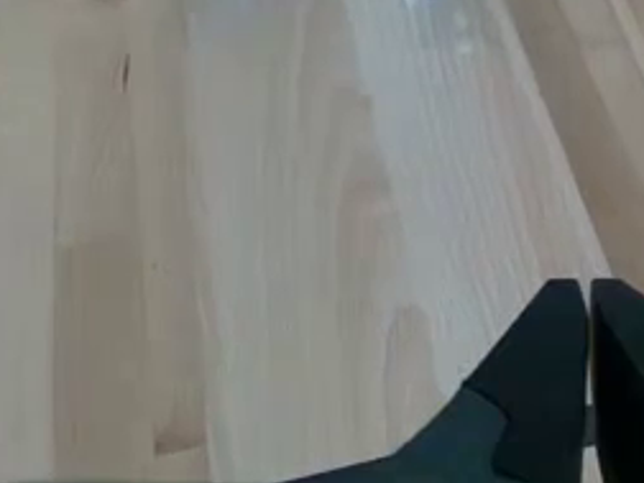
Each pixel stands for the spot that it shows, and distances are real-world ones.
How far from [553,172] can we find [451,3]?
13.8 centimetres

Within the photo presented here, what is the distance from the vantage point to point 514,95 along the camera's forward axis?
450 millimetres

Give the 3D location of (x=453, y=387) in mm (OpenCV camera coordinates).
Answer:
(60, 65, 373)

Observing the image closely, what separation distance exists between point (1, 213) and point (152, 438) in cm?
17.3

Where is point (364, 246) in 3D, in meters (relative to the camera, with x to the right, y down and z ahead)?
(0.023, 0.002, 0.418)

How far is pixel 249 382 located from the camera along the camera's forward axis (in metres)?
0.392

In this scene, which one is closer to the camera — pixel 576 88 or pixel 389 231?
pixel 389 231

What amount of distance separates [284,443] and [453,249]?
0.119m

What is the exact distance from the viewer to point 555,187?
414 mm

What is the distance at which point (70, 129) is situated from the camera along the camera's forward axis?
545 millimetres

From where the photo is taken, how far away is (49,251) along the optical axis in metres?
0.502

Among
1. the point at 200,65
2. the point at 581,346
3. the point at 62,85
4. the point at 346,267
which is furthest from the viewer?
the point at 62,85

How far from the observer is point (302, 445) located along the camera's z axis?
1.222ft

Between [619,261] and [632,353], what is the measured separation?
37.9cm

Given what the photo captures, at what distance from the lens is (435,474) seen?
0.201ft

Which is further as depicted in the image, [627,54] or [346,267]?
[627,54]

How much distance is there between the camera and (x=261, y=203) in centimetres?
44.1

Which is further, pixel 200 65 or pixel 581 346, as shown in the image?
pixel 200 65

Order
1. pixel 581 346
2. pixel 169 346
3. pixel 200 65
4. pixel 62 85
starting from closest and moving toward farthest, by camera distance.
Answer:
1. pixel 581 346
2. pixel 169 346
3. pixel 200 65
4. pixel 62 85

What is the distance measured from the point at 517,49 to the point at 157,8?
259mm

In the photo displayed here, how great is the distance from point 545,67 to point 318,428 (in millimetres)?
276

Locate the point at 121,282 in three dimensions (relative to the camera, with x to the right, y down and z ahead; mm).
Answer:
(-104, 21, 483)

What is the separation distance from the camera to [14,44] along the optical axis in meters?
0.592
